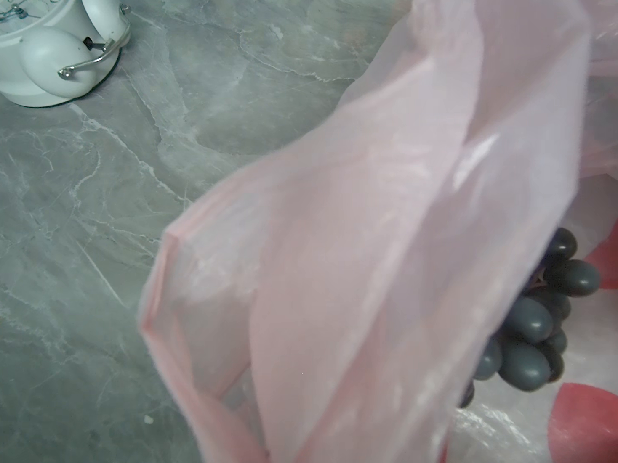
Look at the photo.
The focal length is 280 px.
Tell me the distance from the viewpoint to the surface at (141, 70).
A) 0.278 m
B) 0.498 m
A) 0.278 m

From where this photo was taken, how far away is the surface at (560, 392)?
A) 0.305 m
B) 0.152 m
C) 0.038 m
D) 0.076 m
B) 0.152 m

Which one is closer up, the surface at (60, 322) or the surface at (27, 5)?
A) the surface at (60, 322)
B) the surface at (27, 5)
A) the surface at (60, 322)

Which is the more faraway one, the surface at (39, 426) or the surface at (43, 226)?
A) the surface at (43, 226)
B) the surface at (39, 426)
A) the surface at (43, 226)

